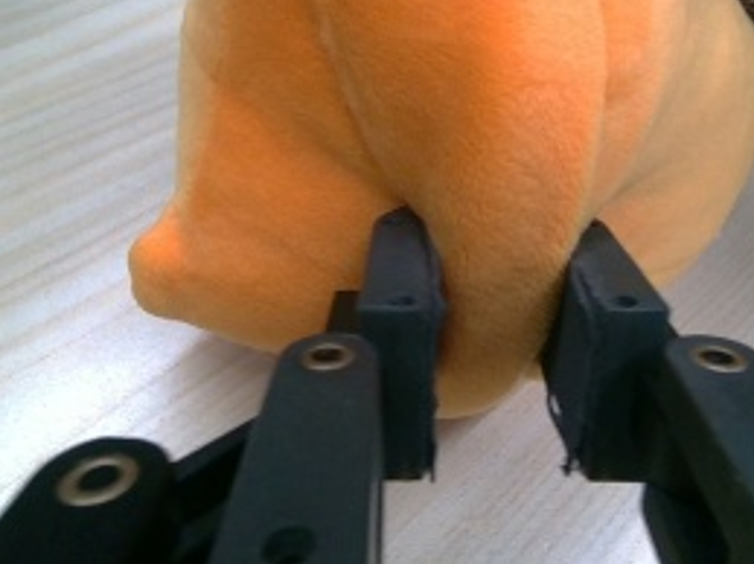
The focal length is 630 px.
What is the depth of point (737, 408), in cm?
6.3
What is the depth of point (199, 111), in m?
0.097
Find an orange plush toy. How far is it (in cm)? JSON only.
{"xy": [475, 56], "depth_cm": 7.8}
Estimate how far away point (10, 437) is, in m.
0.130
